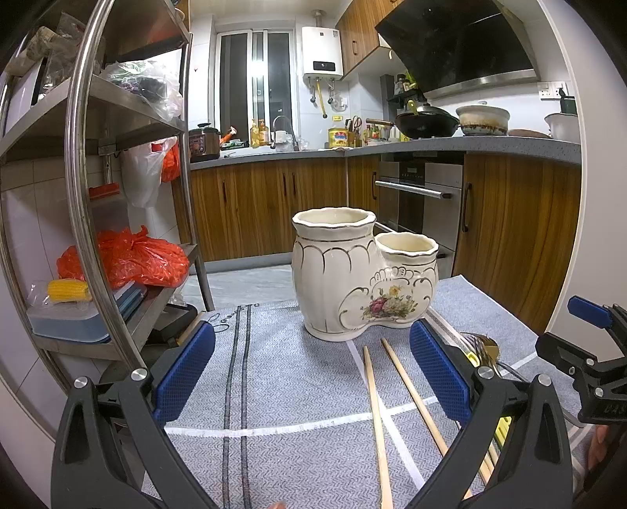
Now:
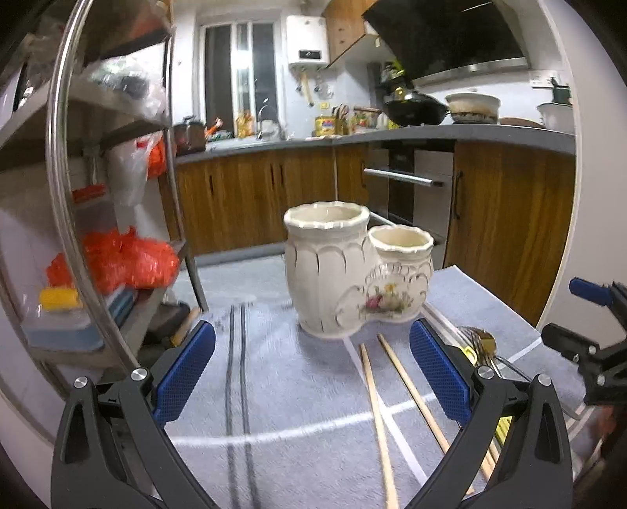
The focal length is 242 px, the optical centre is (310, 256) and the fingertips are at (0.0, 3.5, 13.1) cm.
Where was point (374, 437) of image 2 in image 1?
[372, 437]
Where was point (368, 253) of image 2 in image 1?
[374, 256]
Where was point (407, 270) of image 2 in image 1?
[411, 274]
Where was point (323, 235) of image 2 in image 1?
[330, 236]
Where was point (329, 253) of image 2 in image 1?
[335, 254]
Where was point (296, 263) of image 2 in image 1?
[303, 263]
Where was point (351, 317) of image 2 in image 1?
[355, 318]
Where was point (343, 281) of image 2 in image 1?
[348, 282]
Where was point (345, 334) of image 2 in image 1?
[349, 336]
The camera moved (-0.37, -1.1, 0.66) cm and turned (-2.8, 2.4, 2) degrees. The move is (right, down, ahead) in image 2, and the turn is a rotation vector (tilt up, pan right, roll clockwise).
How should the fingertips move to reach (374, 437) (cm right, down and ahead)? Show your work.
In image 1: (372, 437)
Lens distortion: too large to triangulate
Depth: about 14.4 cm
Right of the camera: about 4.9 cm
Down from the camera: about 14.1 cm
From the fingertips = (right, down, depth) - fingertips = (4.9, 14.1, 14.4) - (0.0, 3.5, 13.1) = (4.9, 10.6, 1.3) cm
Between the fingers? no
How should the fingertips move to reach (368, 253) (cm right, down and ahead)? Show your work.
In image 1: (374, 256)
Lens distortion: small
Without the rotation = (374, 256) rotated by (2.8, -2.4, -2) degrees = (363, 242)
Disparity in y = 242 - 253 = -11 px
Pixels from centre = 242 - 256 = -14 px
Depth = (focal length * move down - pixels from centre * move ahead) / disparity = (242 * (-1.1) - (-14) * 0.66) / (-11) = (-266.2 - (-9.24)) / (-11) = -256.96 / (-11) = 23.4 cm
Right of the camera = (x - centre x) * depth / focal length = (368 - 310) * 23.4 / 242 = 5.6 cm
Down from the camera = (y - centre y) * depth / focal length = (253 - 256) * 23.4 / 242 = -0.3 cm
From the fingertips = (right, down, depth) - fingertips = (5.6, -0.3, 23.4) - (0.0, 3.5, 13.1) = (5.6, -3.8, 10.3) cm
Between the fingers? no
